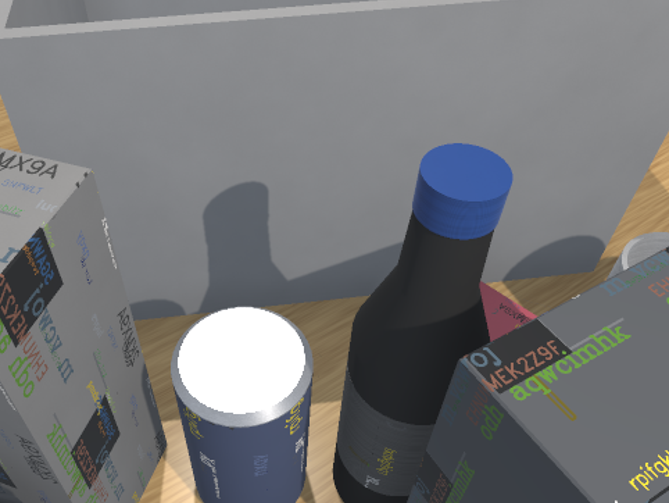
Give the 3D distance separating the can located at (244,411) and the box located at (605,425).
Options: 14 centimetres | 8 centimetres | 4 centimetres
14 centimetres
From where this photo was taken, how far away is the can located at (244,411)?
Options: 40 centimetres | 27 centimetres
27 centimetres
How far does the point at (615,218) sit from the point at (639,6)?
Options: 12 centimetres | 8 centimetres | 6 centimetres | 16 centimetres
16 centimetres
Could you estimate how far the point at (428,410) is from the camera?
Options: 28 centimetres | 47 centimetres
28 centimetres
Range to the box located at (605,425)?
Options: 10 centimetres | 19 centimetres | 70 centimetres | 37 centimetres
19 centimetres
